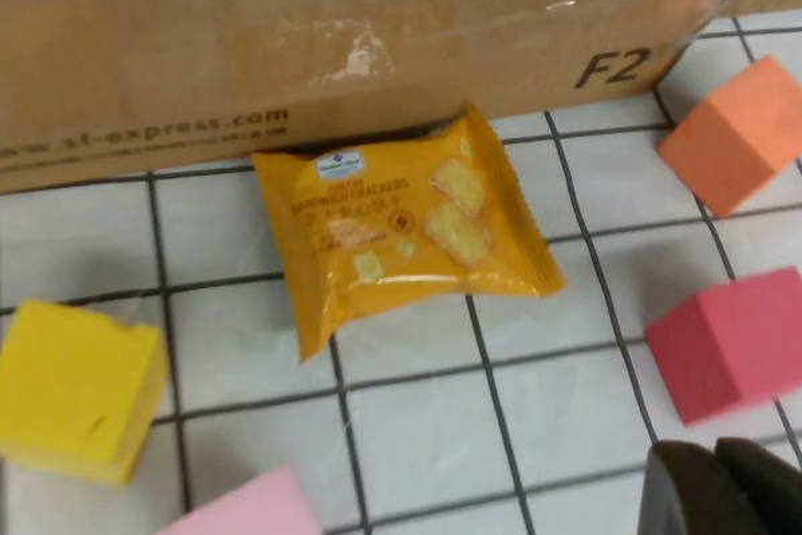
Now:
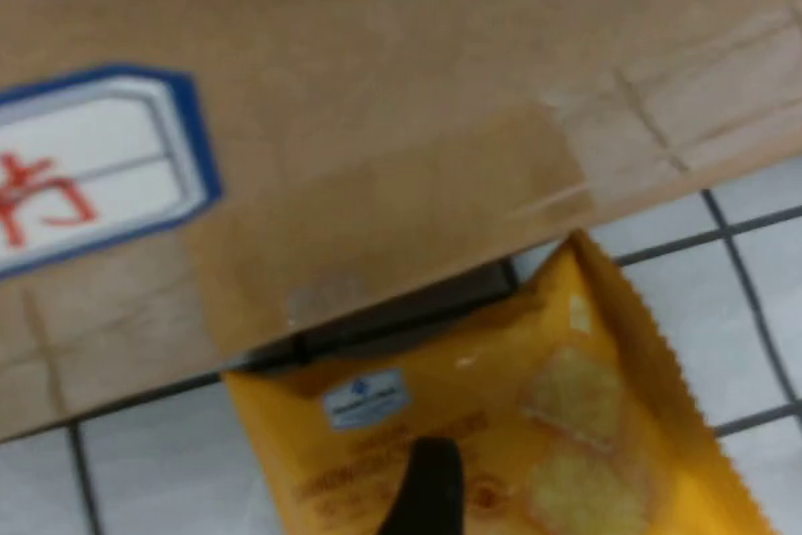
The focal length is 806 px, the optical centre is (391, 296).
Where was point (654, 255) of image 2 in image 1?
[513, 144]
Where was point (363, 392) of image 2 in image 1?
[339, 160]
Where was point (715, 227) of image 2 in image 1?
[550, 133]
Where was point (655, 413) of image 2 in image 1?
[501, 203]
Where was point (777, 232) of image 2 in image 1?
[585, 142]
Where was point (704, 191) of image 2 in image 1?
[546, 111]
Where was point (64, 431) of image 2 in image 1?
[145, 182]
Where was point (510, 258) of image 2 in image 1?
[428, 129]
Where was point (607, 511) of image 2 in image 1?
[468, 241]
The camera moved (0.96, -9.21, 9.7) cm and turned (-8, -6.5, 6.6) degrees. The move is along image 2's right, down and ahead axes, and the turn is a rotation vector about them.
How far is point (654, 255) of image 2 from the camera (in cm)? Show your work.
In image 1: (513, 144)
Lens distortion: small
Without the rotation = (513, 144) rotated by (8, 6.5, -6.6) degrees = (589, -1)
Disparity in y = -1 − 255 = -256 px
Pixels from centre = -1 − 296 = -297 px
Depth = (focal length × move down − pixels from centre × move ahead) / disparity = (806 × (-9.21) − (-297) × 9.7) / (-256) = (-7423.26 − (-2880.9)) / (-256) = -4542.36 / (-256) = 17.7 cm
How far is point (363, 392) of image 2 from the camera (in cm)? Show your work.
In image 1: (339, 160)
Lens distortion: small
Without the rotation = (339, 160) rotated by (8, 6.5, -6.6) degrees = (408, 43)
Disparity in y = 43 − 392 = -349 px
Pixels from centre = 43 − 296 = -253 px
Depth = (focal length × move down − pixels from centre × move ahead) / disparity = (806 × (-9.21) − (-253) × 9.7) / (-349) = (-7423.26 − (-2454.1)) / (-349) = -4969.16 / (-349) = 14.2 cm
